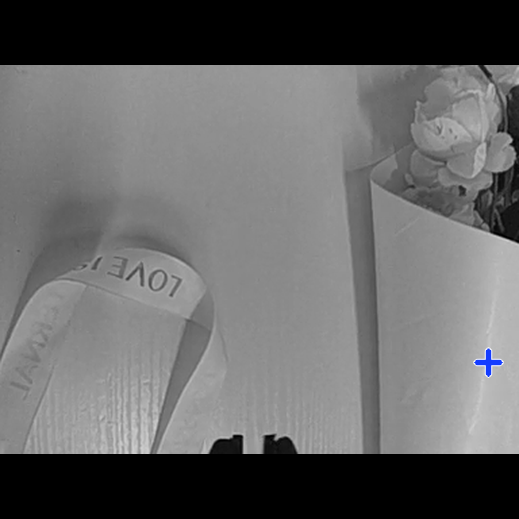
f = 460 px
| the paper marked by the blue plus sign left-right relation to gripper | Right |
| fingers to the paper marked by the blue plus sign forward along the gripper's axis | 9 centimetres |
